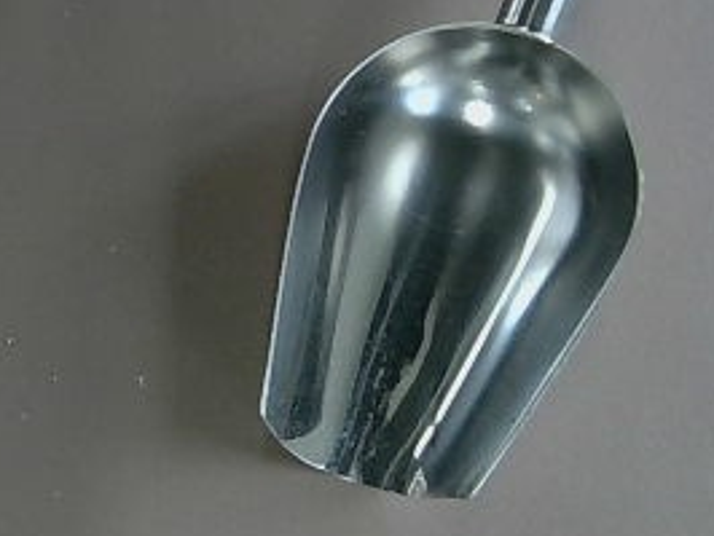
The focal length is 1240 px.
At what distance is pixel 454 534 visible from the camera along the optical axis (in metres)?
0.397

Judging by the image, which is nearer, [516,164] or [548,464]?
[516,164]

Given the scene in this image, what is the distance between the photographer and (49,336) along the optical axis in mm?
388

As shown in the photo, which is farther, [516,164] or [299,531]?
[299,531]

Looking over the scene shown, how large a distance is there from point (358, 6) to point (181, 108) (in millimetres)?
65

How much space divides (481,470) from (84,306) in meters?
0.132

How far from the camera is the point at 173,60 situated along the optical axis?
39.0cm

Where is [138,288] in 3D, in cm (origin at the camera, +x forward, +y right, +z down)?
(39.0, -6.9, 0.6)

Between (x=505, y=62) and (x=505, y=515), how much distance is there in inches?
5.62

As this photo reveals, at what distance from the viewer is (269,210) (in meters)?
0.393

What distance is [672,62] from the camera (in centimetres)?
40.1

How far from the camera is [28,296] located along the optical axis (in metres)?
0.387

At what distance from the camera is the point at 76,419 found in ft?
1.276

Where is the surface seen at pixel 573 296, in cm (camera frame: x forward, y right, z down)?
(37.0, 6.3, 0.8)

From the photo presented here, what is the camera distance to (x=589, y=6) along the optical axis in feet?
1.309

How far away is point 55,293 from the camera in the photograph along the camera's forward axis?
388 millimetres

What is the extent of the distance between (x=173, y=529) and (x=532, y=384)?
120mm

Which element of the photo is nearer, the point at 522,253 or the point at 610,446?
the point at 522,253

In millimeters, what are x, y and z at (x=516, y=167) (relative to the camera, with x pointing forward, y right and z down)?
(369, 47, -30)

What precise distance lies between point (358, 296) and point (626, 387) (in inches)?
3.64

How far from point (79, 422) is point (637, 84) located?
0.679ft
